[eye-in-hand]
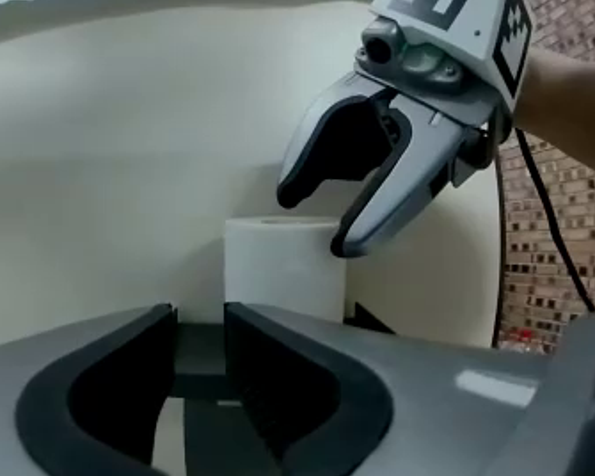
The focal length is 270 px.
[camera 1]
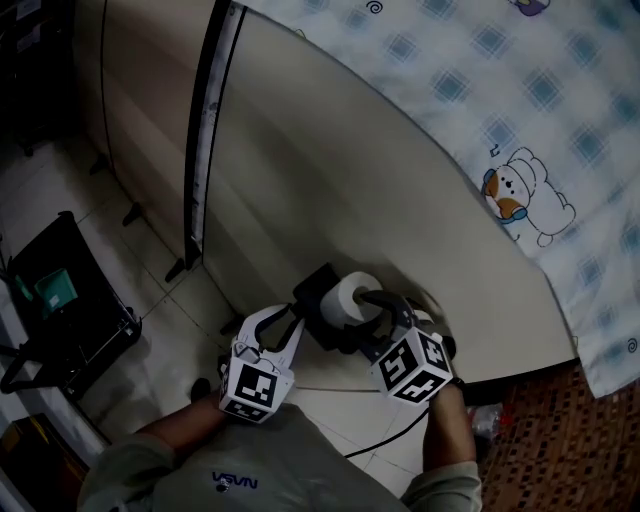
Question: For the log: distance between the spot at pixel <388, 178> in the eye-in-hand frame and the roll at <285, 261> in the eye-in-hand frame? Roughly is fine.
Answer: 0.09 m

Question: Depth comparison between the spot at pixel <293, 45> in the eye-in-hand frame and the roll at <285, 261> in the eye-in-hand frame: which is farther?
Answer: the spot at pixel <293, 45> in the eye-in-hand frame

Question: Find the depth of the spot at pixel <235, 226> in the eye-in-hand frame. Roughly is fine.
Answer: 0.19 m

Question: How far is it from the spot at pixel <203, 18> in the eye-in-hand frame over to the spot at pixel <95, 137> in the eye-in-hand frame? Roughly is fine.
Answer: 0.19 m

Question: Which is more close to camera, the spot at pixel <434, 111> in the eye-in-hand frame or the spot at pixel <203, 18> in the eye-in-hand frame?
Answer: the spot at pixel <434, 111> in the eye-in-hand frame

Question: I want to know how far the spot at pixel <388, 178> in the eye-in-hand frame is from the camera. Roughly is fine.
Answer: 0.16 m

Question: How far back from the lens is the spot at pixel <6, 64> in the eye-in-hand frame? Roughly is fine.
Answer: 0.16 m

